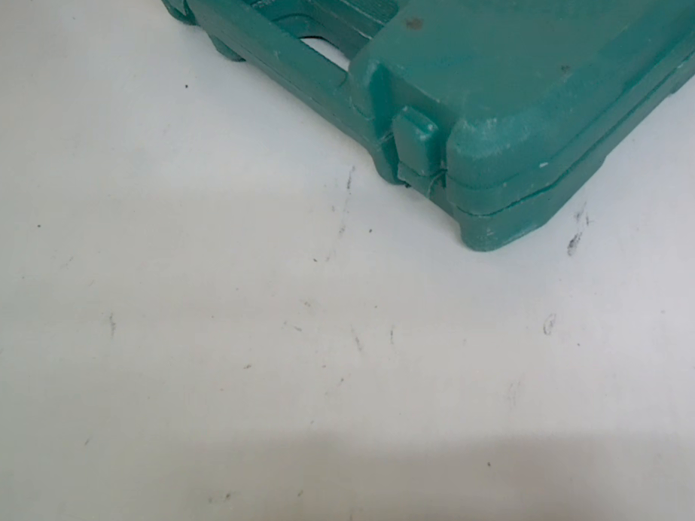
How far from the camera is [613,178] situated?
190 mm

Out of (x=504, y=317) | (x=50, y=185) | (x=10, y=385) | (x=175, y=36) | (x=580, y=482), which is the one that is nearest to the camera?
(x=580, y=482)

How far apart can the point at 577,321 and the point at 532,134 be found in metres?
0.061

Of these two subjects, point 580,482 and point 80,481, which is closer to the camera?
point 580,482

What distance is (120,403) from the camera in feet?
0.612

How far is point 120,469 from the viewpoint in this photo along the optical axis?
17.3 centimetres

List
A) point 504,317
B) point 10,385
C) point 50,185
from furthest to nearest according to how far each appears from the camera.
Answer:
point 50,185, point 10,385, point 504,317

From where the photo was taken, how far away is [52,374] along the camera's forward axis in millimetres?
200

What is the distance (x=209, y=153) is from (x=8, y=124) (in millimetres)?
100

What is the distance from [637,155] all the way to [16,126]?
0.281 m

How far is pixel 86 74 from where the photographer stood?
0.302 metres

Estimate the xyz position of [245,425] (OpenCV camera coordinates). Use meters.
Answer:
(-0.029, 0.049, 0.171)

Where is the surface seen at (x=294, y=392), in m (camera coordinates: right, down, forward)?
(-0.015, 0.040, 0.173)

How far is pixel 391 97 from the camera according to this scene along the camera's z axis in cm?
17.6

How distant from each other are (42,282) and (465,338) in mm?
158

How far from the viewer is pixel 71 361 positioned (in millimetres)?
201

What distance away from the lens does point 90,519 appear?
16.7 centimetres

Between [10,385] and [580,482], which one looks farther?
[10,385]

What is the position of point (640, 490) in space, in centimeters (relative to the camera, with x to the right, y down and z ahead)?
(8.3, 6.2, 12.5)

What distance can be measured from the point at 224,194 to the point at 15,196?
0.285ft

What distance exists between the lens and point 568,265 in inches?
6.79
